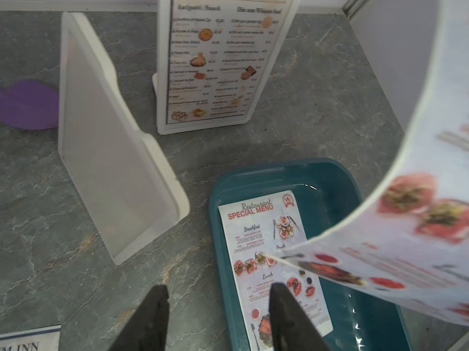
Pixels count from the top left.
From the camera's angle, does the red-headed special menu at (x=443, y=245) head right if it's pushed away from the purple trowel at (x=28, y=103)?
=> yes
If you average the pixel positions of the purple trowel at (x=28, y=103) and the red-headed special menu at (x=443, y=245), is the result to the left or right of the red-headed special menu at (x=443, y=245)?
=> left
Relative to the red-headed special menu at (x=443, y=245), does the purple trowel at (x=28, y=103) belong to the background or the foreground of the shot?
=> the background
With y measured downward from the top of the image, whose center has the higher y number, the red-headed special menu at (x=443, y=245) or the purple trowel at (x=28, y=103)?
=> the red-headed special menu
